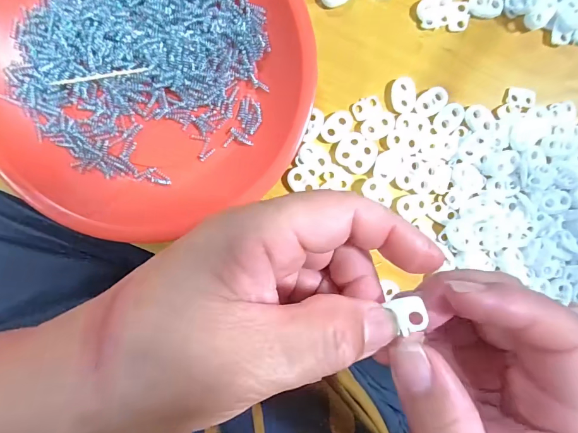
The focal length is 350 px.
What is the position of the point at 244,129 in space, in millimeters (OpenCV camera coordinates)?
(-28, -56, 228)

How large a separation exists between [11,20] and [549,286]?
0.37 meters

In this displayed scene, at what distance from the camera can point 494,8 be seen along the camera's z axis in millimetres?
226

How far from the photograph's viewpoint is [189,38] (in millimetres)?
218

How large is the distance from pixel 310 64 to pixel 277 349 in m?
0.16

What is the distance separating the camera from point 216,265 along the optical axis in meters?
0.11

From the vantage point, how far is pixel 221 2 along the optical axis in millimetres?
220

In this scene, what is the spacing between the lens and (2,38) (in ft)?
0.70

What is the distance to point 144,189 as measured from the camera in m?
0.23

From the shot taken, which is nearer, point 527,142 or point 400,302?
point 400,302

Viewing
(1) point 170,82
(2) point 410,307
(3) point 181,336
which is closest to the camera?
(3) point 181,336

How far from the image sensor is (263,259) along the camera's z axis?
0.365 feet

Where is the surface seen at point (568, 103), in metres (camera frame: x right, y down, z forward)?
(0.189, -0.076, 0.230)

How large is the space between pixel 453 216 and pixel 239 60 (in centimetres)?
17.2

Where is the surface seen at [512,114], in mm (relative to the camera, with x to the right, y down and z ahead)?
(148, -68, 228)

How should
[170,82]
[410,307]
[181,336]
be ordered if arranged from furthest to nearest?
[170,82] → [410,307] → [181,336]

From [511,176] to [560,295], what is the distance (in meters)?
0.09

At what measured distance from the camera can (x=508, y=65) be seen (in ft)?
0.76

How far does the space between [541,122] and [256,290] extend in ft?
0.76

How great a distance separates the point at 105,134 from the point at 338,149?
14.6cm

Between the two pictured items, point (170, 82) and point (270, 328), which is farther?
point (170, 82)

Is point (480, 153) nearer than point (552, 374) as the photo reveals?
No

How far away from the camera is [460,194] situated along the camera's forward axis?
0.746 ft
